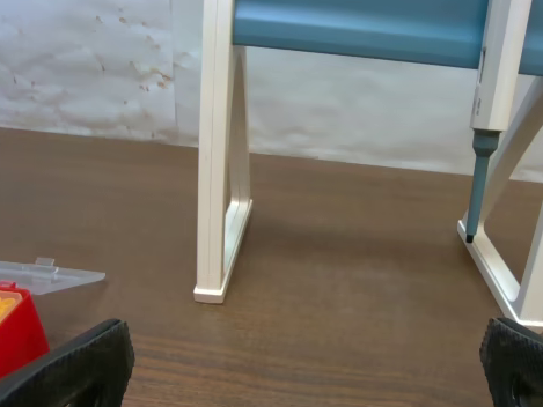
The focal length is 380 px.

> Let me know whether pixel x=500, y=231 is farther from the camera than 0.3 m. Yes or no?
yes
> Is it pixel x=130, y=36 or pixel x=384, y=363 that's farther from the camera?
Pixel x=130, y=36 is more distant.
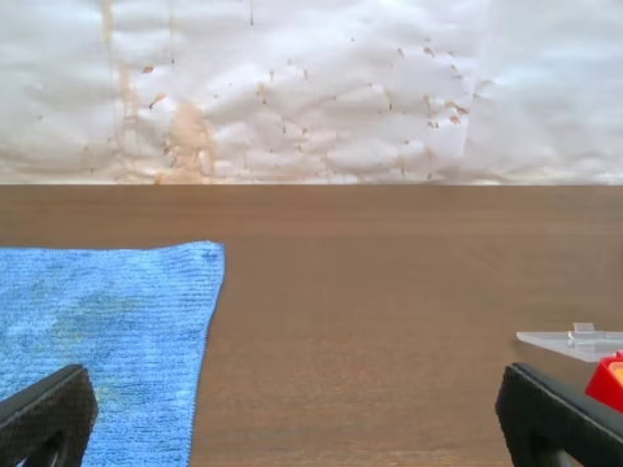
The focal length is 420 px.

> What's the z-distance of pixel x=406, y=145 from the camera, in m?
That's 0.611 m.
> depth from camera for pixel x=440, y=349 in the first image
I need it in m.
It's about 0.304 m away.
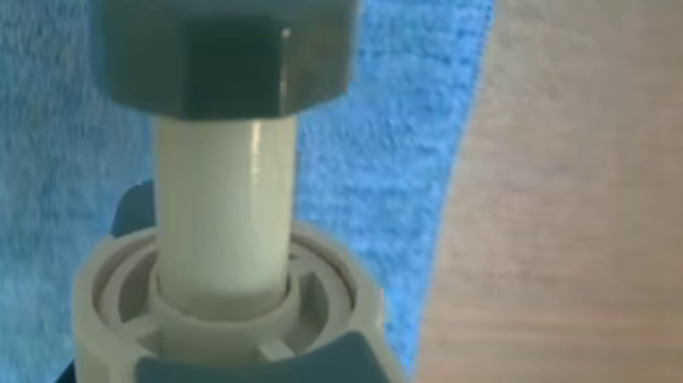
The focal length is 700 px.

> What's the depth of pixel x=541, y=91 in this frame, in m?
Roughly 0.230 m.
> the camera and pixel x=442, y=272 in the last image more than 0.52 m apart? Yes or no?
no
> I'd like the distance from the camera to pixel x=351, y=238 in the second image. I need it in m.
Roughly 0.495 m.
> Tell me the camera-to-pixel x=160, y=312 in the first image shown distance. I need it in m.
Around 0.334 m.
